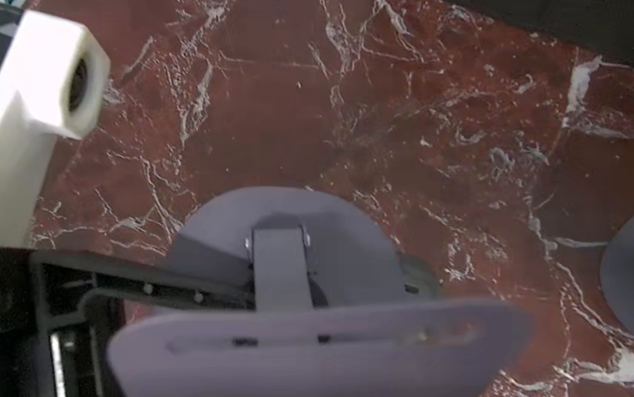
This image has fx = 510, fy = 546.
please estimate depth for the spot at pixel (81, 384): 134 mm.
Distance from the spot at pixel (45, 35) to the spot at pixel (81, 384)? 99 mm.
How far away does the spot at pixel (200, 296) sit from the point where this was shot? 149 mm.
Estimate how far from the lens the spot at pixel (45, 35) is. 151 mm.
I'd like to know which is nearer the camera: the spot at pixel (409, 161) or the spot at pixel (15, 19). The spot at pixel (15, 19).
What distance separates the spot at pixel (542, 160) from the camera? 344 mm.
